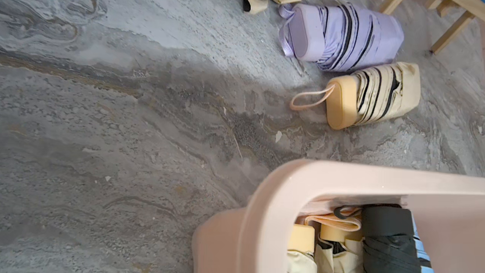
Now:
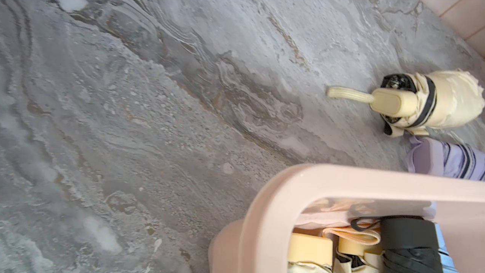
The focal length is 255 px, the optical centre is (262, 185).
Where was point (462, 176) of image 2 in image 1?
[346, 43]
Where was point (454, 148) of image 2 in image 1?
[333, 11]
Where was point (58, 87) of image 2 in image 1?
out of view
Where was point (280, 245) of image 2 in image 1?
moved
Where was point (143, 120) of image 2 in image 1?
out of view
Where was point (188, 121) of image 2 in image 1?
out of view
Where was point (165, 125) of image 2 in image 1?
out of view
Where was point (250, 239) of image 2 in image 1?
moved
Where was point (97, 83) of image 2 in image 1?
out of view
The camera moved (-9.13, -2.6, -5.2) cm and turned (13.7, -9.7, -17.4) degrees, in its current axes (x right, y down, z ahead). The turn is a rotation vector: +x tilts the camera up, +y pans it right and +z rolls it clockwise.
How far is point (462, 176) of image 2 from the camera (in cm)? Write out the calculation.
In image 1: (346, 43)
Lens distortion: small, but non-square pixels can throw off triangulation
Depth by eye ≈ 32.9 cm
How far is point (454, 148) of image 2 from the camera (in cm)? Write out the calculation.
In image 1: (333, 11)
Lens distortion: small, but non-square pixels can throw off triangulation
Depth by eye ≈ 33.5 cm
